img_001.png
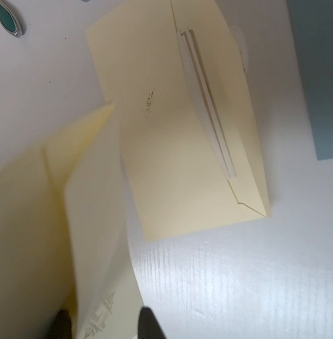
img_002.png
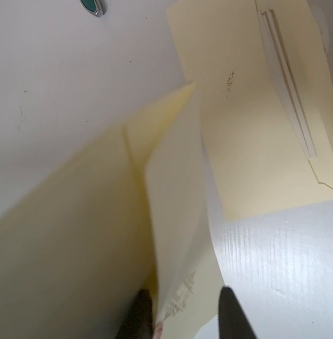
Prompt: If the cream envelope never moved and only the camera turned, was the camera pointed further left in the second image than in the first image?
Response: yes

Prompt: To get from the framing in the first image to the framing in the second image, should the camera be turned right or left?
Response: left

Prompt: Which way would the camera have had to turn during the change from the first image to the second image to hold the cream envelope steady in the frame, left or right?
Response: right

